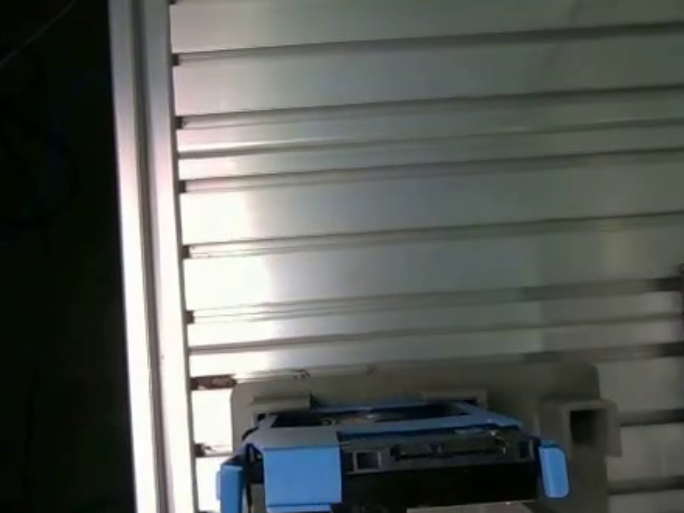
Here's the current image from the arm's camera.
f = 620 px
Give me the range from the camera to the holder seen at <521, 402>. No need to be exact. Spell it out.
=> thirty-six centimetres
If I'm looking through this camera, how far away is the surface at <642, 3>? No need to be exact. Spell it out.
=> forty centimetres
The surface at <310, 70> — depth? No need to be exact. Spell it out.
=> thirty-nine centimetres
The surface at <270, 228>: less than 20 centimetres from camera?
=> nope
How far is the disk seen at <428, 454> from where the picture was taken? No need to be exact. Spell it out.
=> twenty-one centimetres
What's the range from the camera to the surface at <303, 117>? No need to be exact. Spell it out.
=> thirty-eight centimetres
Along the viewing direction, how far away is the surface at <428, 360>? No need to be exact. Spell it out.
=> thirty-seven centimetres
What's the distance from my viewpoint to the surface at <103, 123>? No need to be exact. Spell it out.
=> one hundred twenty-three centimetres
